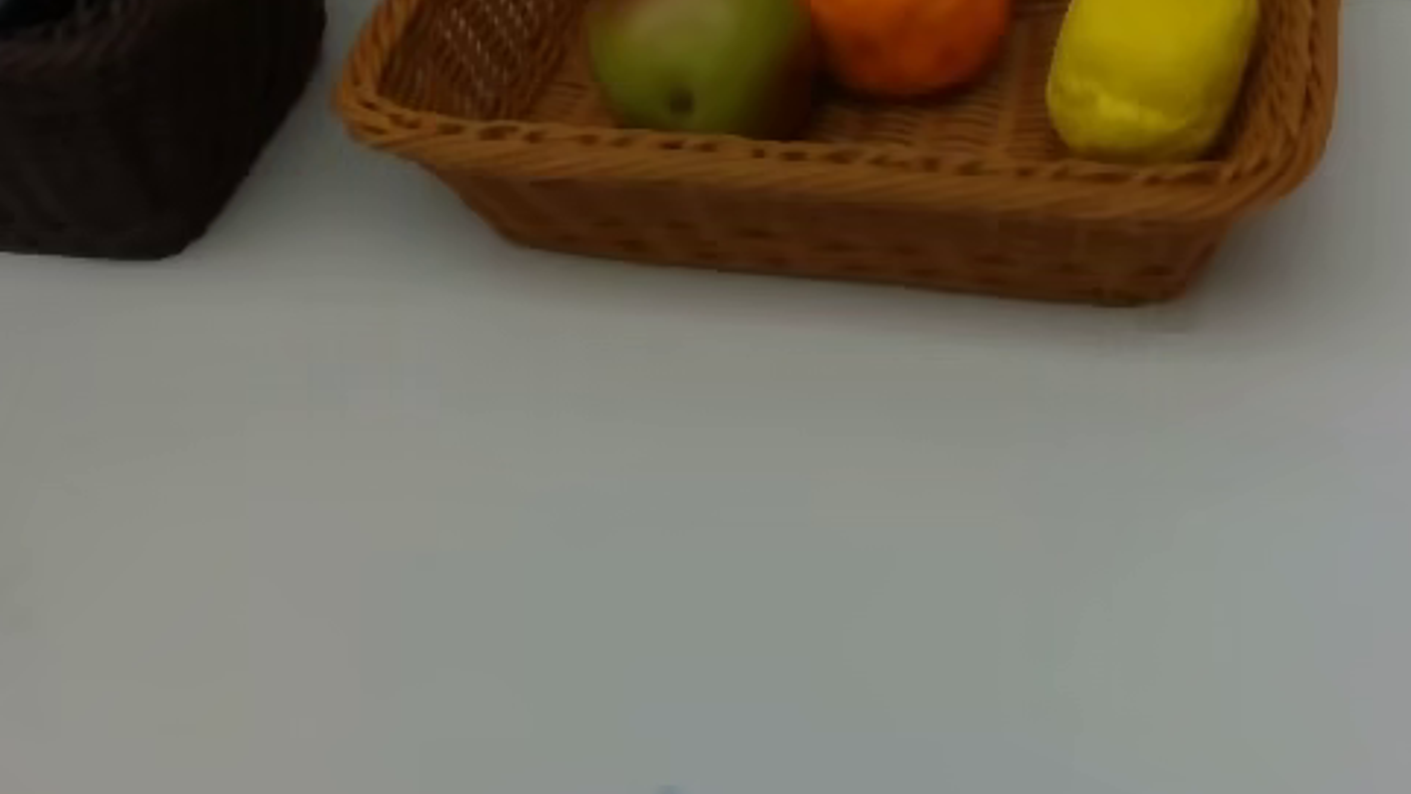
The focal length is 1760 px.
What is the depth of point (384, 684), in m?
0.476
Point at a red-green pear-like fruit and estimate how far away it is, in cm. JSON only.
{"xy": [701, 36], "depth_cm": 54.7}
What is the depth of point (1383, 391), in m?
0.516
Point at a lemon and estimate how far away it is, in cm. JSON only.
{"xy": [1154, 42], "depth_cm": 52.6}
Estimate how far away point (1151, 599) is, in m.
0.472
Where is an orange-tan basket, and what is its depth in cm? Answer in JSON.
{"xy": [841, 209], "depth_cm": 51.8}
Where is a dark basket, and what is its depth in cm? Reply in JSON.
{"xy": [109, 127], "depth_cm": 53.8}
